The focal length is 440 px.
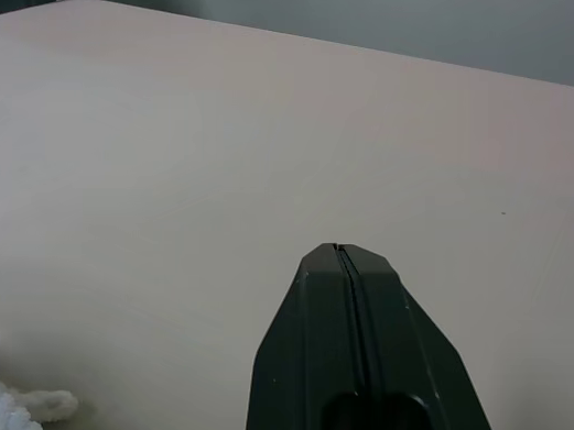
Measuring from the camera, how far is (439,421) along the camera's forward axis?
0.182 feet

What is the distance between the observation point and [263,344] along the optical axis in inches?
2.74

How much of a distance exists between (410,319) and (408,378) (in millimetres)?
11

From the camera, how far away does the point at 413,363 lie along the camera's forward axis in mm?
61

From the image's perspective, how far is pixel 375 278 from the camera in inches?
2.91

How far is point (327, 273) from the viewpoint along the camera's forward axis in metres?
0.075

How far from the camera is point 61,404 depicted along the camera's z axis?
15.1cm

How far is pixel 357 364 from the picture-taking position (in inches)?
2.42

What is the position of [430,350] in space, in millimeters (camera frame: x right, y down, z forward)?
(21, 20, 64)

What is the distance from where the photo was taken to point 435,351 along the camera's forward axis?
0.210 feet

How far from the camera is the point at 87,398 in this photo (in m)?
0.160

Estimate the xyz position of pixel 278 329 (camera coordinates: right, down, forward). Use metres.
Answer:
(-0.001, 0.018, 0.070)

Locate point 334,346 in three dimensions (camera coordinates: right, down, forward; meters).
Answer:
(0.007, 0.019, 0.062)
